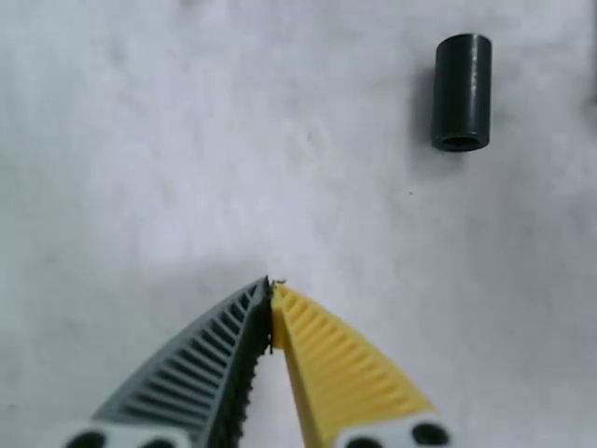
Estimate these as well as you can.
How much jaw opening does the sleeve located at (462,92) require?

17 mm

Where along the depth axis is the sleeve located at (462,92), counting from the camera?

132 mm

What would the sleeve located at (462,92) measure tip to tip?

37 mm

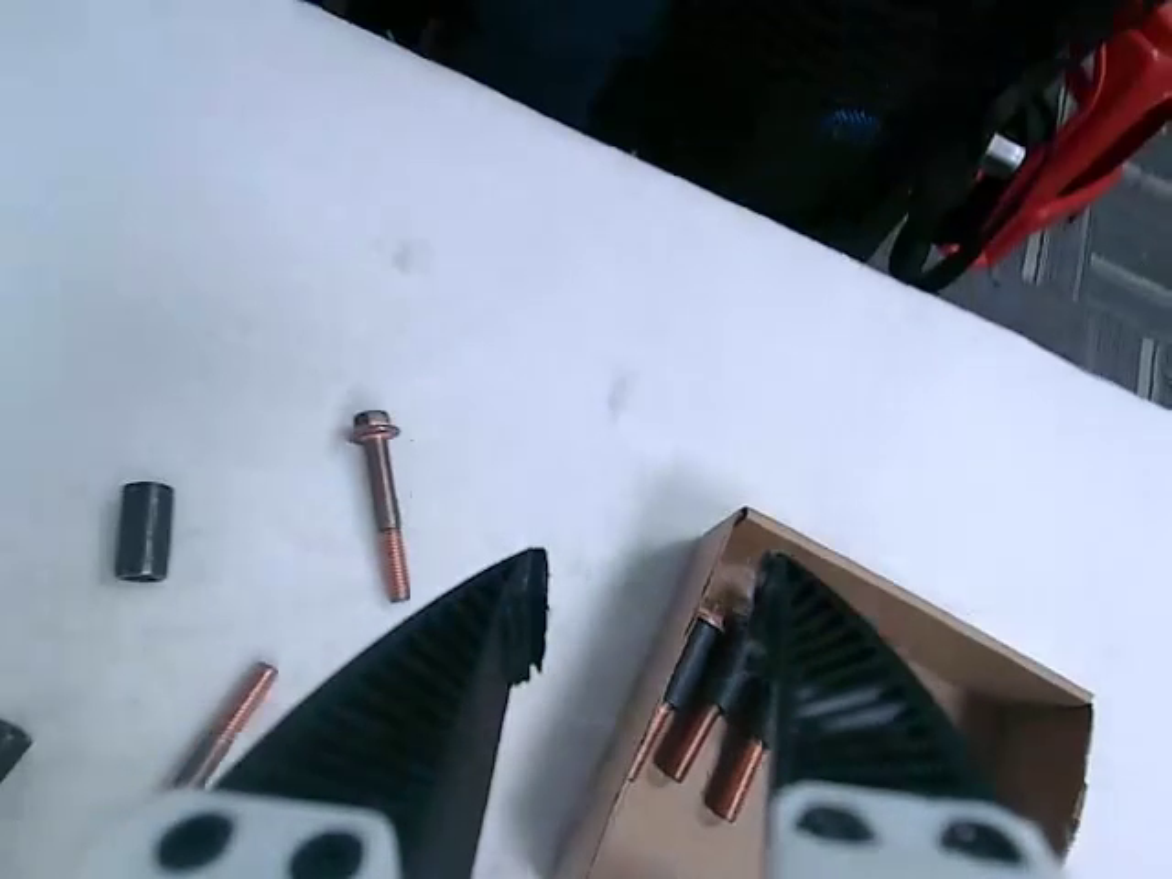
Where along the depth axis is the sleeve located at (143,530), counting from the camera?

288 mm

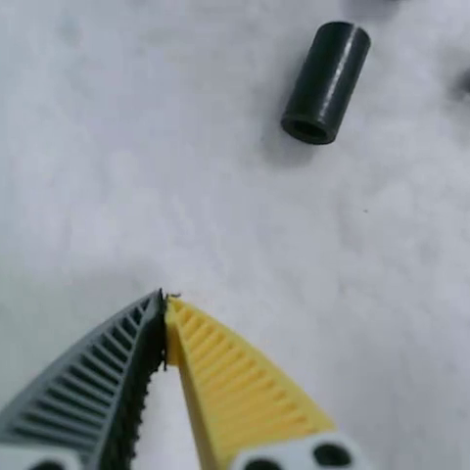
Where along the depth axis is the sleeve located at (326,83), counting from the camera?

133 mm

